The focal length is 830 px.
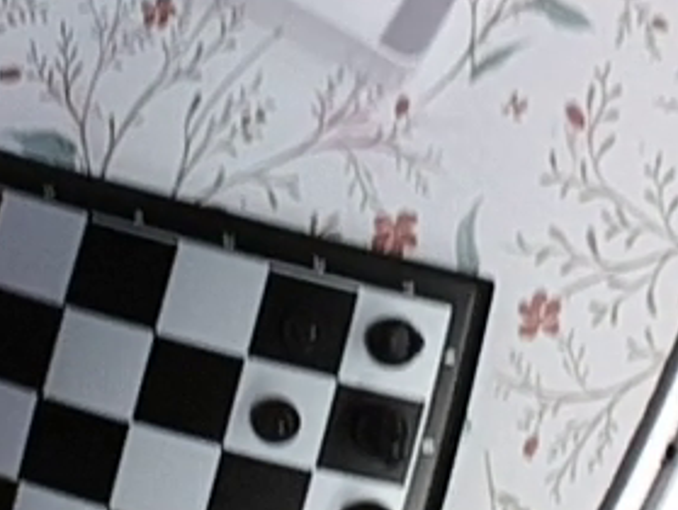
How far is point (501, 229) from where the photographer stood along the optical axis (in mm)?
308

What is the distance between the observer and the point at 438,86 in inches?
12.23

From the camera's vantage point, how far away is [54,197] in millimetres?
274

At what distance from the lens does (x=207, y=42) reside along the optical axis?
0.990 ft

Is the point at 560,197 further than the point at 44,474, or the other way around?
the point at 560,197

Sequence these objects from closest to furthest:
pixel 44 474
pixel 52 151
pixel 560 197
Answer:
pixel 44 474
pixel 52 151
pixel 560 197

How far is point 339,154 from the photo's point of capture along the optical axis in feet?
0.99

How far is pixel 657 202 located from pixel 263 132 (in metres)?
0.16

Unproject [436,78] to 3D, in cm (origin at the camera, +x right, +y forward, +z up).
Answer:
(3.8, 31.1, 6.7)

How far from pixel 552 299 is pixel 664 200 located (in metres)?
0.06

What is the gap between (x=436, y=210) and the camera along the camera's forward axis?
0.30 m

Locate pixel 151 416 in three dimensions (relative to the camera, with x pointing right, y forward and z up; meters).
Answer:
(-0.062, 0.270, -0.055)

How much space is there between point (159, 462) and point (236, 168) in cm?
10.8

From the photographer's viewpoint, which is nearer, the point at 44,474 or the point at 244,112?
the point at 44,474

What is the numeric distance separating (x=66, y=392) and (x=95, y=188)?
71 millimetres

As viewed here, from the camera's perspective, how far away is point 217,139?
29.8cm

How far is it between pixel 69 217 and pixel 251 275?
0.216 ft

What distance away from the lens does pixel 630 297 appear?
12.25 inches

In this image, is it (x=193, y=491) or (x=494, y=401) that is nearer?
(x=193, y=491)

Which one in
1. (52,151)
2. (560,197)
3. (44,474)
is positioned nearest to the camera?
(44,474)

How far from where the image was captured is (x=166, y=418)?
0.27 meters

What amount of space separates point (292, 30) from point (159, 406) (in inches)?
5.59

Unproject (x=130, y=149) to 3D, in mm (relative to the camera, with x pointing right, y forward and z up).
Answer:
(-76, 294, 38)
